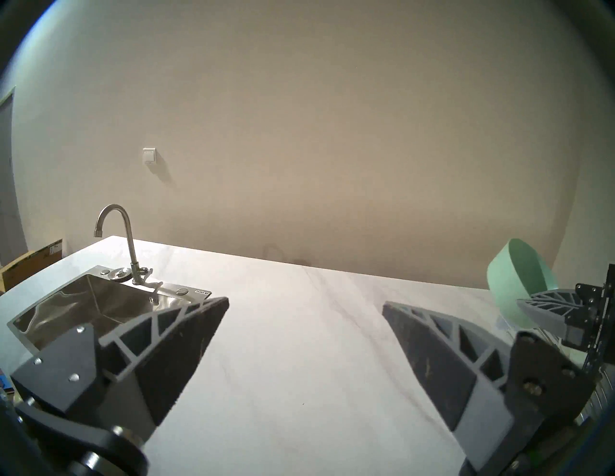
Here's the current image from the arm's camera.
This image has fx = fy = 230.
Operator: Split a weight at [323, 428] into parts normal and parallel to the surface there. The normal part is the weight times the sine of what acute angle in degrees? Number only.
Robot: 90
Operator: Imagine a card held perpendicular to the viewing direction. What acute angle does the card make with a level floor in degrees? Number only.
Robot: 69
